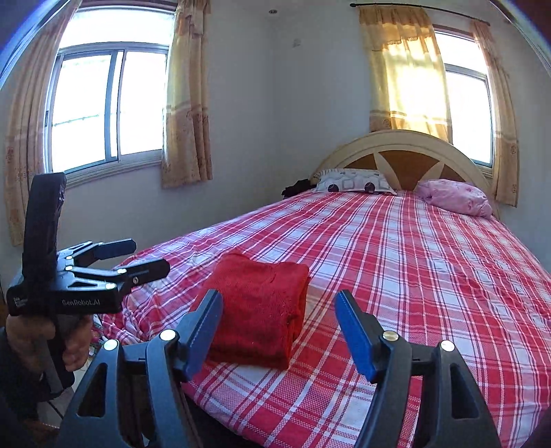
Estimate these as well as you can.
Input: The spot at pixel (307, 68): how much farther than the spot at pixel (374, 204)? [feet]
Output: 2.0
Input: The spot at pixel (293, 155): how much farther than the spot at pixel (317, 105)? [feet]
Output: 1.1
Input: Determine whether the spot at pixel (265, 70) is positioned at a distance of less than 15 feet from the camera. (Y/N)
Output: Y.
